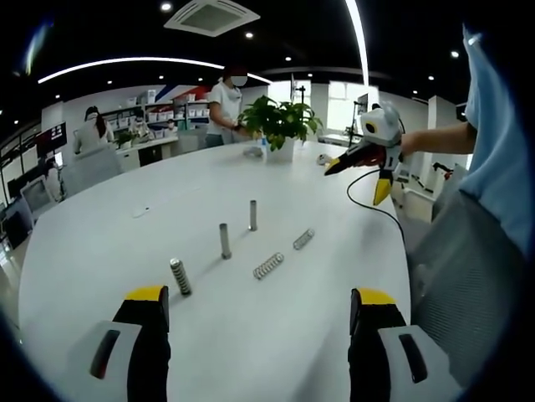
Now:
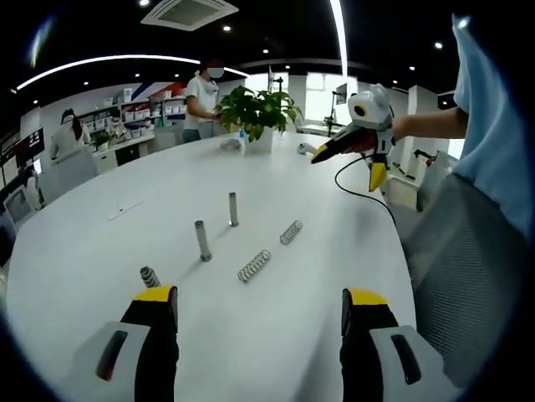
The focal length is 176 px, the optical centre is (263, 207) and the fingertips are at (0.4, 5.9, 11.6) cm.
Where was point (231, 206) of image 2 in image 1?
[251, 212]
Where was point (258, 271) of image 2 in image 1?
[272, 271]
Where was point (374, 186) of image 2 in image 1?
[379, 200]
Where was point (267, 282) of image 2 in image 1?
[279, 283]
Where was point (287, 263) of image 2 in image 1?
[298, 266]
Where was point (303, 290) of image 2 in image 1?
[311, 290]
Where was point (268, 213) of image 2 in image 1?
[285, 221]
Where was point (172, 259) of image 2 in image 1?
[195, 255]
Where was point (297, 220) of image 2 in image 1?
[310, 228]
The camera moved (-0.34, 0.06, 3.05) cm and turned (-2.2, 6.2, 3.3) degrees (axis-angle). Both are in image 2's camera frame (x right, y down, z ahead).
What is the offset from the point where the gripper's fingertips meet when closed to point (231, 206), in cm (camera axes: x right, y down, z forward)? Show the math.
Match in image 1: (251, 212)
Lens distortion: small
With the camera's turn undone = (251, 212) rotated by (2.2, -6.2, -3.3) degrees = (232, 207)
Shift in x = 232 - 231 = 1 px, too small to triangulate
Depth by eye ≈ 27.9 cm
Right of the camera = (x - centre x) · depth / focal length = (231 - 263) · 27.9 / 176 = -5.1 cm
Down from the camera = (y - centre y) · depth / focal length = (206 - 207) · 27.9 / 176 = -0.2 cm
From the fingertips = (right, down, depth) - fingertips = (-5.1, -0.2, 27.9) - (0.4, 5.9, 11.6) = (-5.5, -6.1, 16.3) cm
Would the fingertips close on that exact spot? no
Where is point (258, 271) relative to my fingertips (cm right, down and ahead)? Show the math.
Match in image 1: (272, 271)
Lens distortion: small
With the camera's turn undone = (272, 271) rotated by (2.2, -6.2, -3.3) degrees = (256, 263)
Shift in y = 263 - 271 = -8 px, too small to triangulate
Depth by eye ≈ 21.3 cm
Right of the camera ≈ -0.6 cm
Down from the camera ≈ 8.0 cm
From the fingertips = (right, down, depth) - fingertips = (-0.6, 8.0, 21.3) - (0.4, 5.9, 11.6) = (-1.0, 2.1, 9.7) cm
Would the fingertips close on that exact spot? no
